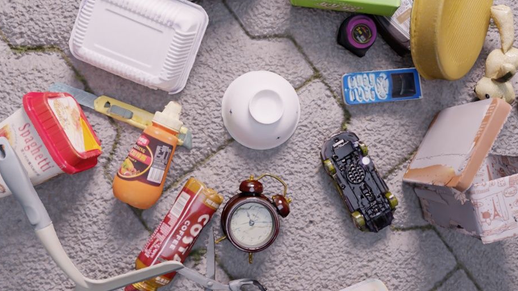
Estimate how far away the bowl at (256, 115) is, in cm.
74.5
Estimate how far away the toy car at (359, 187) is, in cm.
76.5
